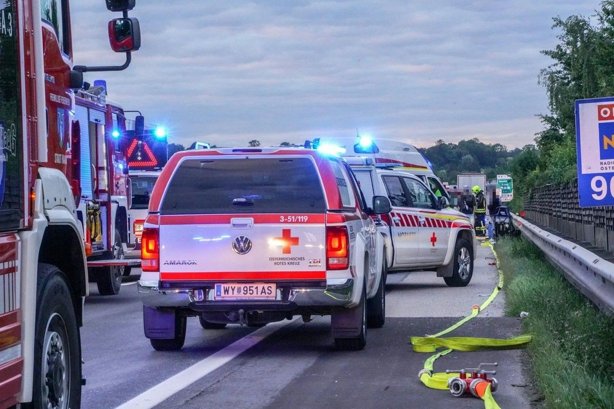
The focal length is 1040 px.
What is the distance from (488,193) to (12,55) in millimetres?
37690

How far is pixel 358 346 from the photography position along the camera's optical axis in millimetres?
9633

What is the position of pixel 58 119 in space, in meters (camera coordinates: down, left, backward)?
(-0.53, 1.56, -6.54)

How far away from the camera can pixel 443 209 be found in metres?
17.5

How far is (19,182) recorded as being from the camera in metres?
4.89

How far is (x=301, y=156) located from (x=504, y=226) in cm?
2669

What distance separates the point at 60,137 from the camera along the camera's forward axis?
6.41 metres

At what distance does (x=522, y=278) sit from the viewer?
13898 millimetres

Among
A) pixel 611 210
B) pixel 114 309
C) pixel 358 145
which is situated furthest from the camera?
pixel 358 145

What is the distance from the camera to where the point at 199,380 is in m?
8.06

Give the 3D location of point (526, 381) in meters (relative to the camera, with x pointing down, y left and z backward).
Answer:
(1.33, -1.64, -7.78)

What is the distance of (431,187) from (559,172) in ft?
30.7

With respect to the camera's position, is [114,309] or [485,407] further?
[114,309]

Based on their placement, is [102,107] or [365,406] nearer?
[365,406]

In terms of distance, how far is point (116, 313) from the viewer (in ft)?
45.1

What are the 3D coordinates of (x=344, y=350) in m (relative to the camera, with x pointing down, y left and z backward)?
(1.36, -0.35, -9.67)

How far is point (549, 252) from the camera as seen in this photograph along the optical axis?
1424 centimetres

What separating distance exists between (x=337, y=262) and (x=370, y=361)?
894 millimetres

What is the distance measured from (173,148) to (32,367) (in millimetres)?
30318

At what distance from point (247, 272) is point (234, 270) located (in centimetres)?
12

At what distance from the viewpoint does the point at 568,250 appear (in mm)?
10367

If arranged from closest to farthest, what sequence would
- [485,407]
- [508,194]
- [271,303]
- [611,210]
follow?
[485,407], [271,303], [611,210], [508,194]

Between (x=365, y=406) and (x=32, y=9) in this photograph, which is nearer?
(x=32, y=9)
